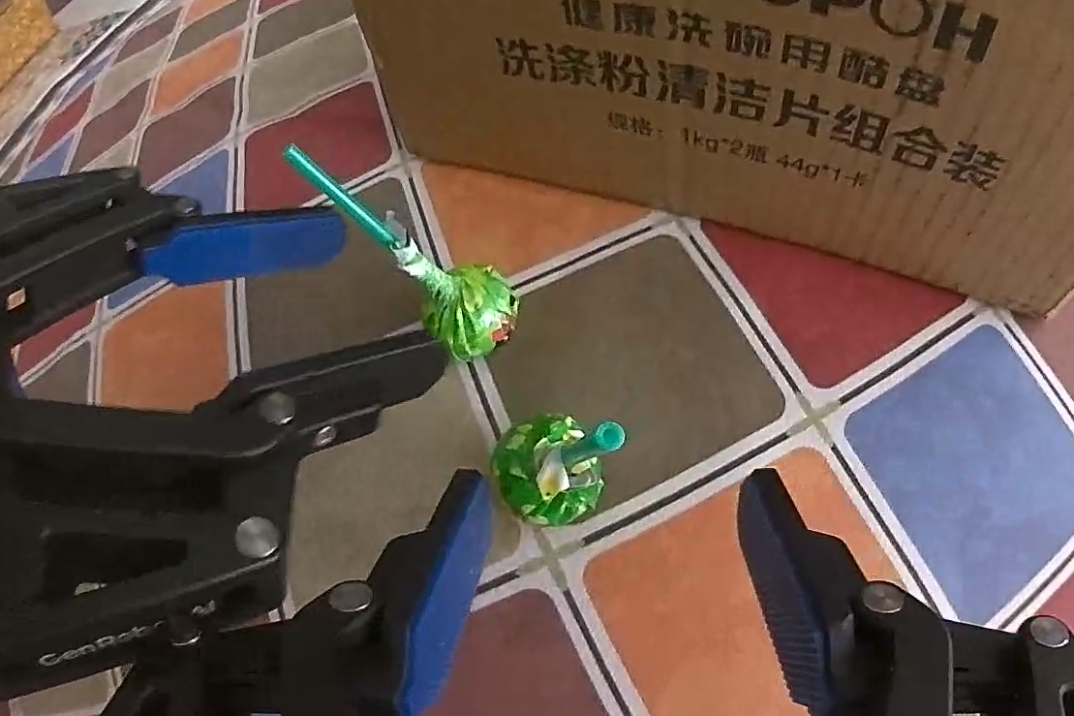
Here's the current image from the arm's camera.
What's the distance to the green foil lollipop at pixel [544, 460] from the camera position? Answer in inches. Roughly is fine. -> Looks like 5 in.
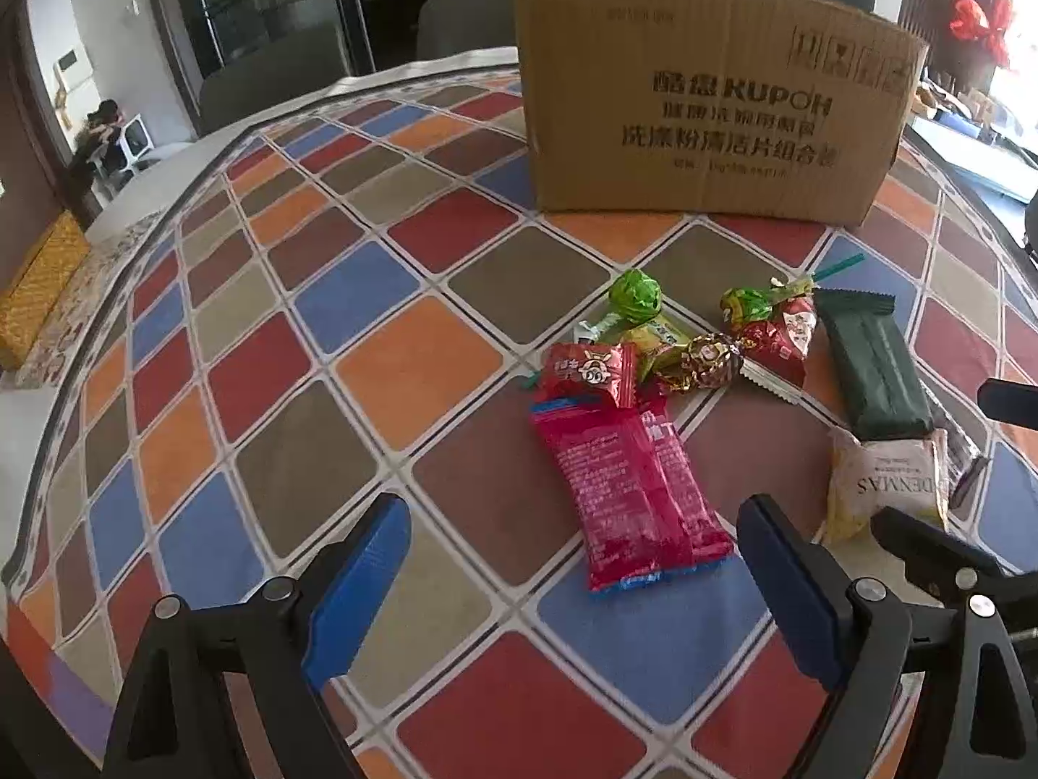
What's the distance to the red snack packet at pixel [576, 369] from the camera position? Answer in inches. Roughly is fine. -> Looks like 7 in.
